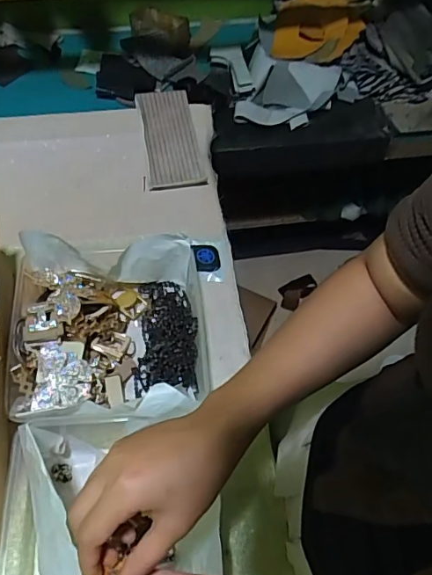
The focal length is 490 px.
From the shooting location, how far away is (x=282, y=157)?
3.024 feet

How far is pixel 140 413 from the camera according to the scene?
424mm

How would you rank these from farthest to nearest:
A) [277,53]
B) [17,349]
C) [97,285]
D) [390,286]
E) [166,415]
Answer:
[277,53] → [97,285] → [17,349] → [166,415] → [390,286]

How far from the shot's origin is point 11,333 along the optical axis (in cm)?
49.1

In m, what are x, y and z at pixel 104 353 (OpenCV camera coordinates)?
(-0.123, 0.073, 0.536)

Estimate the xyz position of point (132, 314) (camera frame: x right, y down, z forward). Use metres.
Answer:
(-0.099, 0.032, 0.578)

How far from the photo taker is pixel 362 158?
0.966 metres

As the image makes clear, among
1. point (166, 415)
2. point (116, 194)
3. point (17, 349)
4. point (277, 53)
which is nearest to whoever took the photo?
point (166, 415)

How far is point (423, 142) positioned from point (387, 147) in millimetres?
70

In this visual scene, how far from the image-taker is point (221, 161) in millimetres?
884

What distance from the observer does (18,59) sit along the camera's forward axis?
98.9 cm

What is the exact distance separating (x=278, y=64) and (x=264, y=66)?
1.02 inches

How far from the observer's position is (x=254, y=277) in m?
1.447

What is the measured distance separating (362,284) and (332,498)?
0.162 meters

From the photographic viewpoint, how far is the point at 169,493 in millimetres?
293

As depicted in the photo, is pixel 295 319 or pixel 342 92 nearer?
pixel 295 319

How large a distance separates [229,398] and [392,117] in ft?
2.612

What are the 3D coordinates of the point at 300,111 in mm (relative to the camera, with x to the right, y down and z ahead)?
(155, -325, 923)

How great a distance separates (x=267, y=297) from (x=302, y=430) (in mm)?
939

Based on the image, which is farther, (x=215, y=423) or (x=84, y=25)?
(x=84, y=25)

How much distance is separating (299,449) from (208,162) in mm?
427

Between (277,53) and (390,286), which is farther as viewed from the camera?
(277,53)

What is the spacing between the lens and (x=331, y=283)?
0.401 meters
